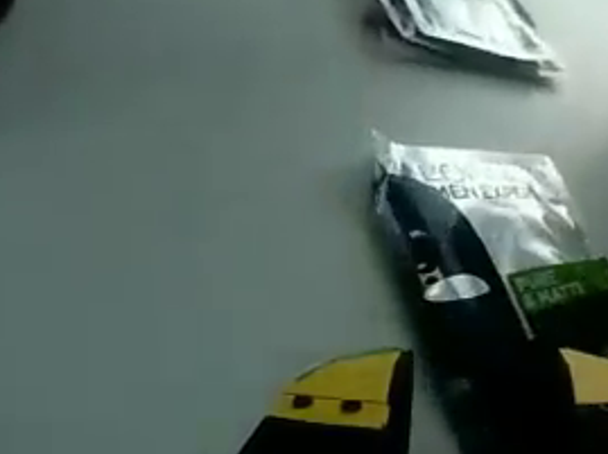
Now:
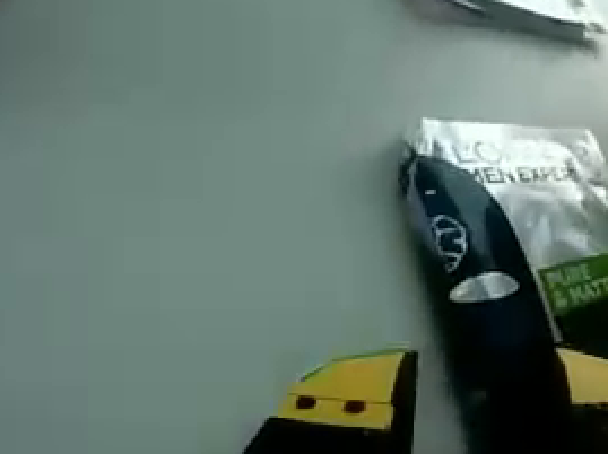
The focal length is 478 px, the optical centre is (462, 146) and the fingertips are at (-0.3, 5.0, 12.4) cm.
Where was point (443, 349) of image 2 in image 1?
[423, 348]
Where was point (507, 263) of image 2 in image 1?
[476, 267]
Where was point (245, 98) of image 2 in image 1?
[226, 125]
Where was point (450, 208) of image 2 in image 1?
[420, 221]
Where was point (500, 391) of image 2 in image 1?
[482, 385]
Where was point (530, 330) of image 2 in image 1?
[505, 329]
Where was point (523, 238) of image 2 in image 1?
[490, 247]
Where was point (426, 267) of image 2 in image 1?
[400, 273]
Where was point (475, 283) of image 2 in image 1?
[447, 284]
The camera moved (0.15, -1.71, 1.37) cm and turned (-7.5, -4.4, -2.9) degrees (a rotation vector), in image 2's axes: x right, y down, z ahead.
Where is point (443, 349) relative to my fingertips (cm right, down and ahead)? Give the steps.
Match in image 1: (423, 348)
Lens distortion: large, but it mostly cancels out here
Corrected for the turn = (423, 348) rotated by (7.5, 4.4, 2.9) degrees = (453, 276)
Shift in y = 276 - 349 = -73 px
Pixels from centre = 276 - 146 = 130 px
Depth = (focal length · move down - pixels from centre · move ahead) / shift = (478 · (-1.71) - 130 · 1.37) / (-73) = (-817.38 - 178.1) / (-73) = -995.48 / (-73) = 13.6 cm
Right of the camera ≈ -0.6 cm
Down from the camera ≈ 6.2 cm
Offset = (right, down, depth) - fingertips = (-0.6, 6.2, 13.6) - (-0.3, 5.0, 12.4) = (-0.3, 1.2, 1.2) cm
Would closing now pinch that exact spot? maybe
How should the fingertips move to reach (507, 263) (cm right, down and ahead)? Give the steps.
Match in image 1: (476, 267)
Lens distortion: small
Corrected for the turn = (476, 267) rotated by (7.5, 4.4, 2.9) degrees = (508, 204)
Shift in y = 204 - 263 = -59 px
Pixels from centre = 204 - 146 = 58 px
Depth = (focal length · move down - pixels from centre · move ahead) / shift = (478 · (-1.71) - 58 · 1.37) / (-59) = (-817.38 - 79.46) / (-59) = -896.84 / (-59) = 15.2 cm
Right of the camera = (x - centre x) · depth / focal length = (507 - 462) · 15.2 / 478 = 1.4 cm
Down from the camera = (y - centre y) · depth / focal length = (263 - 146) · 15.2 / 478 = 3.7 cm
Offset = (right, down, depth) - fingertips = (1.4, 3.7, 15.2) - (-0.3, 5.0, 12.4) = (1.7, -1.3, 2.8) cm
Would closing now pinch that exact spot? no
